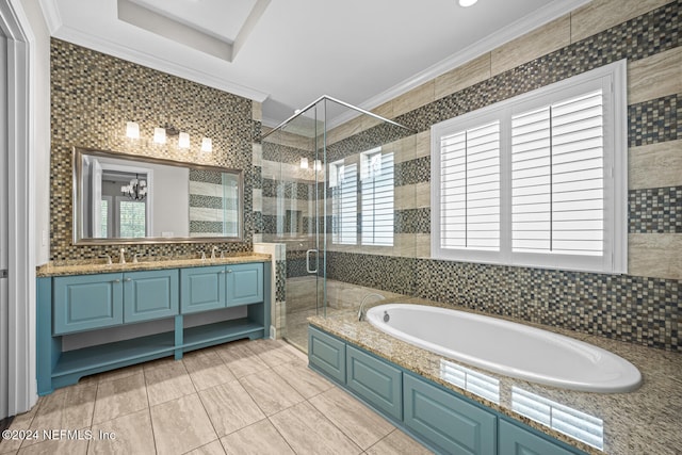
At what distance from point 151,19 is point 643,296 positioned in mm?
4118

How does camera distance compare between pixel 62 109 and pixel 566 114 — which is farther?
pixel 62 109

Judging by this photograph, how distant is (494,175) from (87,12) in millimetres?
3453

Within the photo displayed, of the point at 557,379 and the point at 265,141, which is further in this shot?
the point at 265,141

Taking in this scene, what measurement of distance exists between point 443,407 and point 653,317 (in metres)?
1.40

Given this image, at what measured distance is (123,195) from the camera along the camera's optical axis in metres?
2.70

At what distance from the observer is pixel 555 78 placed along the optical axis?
207 centimetres

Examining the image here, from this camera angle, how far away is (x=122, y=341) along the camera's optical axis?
2678 millimetres

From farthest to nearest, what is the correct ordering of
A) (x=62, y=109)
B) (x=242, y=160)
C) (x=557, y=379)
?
(x=242, y=160), (x=62, y=109), (x=557, y=379)

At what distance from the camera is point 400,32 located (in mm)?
2354

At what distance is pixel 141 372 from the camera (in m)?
2.39

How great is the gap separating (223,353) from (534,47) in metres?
3.71

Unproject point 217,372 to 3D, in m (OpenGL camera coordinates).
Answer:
(-1.03, -1.21, -2.40)

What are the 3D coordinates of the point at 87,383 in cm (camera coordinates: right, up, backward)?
(-195, -120, -222)

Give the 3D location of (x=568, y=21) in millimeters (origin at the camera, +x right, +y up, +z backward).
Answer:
(1582, 1430, -2002)

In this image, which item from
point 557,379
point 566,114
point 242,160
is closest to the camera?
point 557,379

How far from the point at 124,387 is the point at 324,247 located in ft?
6.10

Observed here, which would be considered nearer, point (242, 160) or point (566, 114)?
point (566, 114)

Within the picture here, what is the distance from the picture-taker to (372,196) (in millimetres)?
2855

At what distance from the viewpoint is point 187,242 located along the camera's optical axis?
300 cm

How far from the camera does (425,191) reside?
2898 mm

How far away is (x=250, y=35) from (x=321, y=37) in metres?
0.60

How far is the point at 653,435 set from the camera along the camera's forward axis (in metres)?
1.02
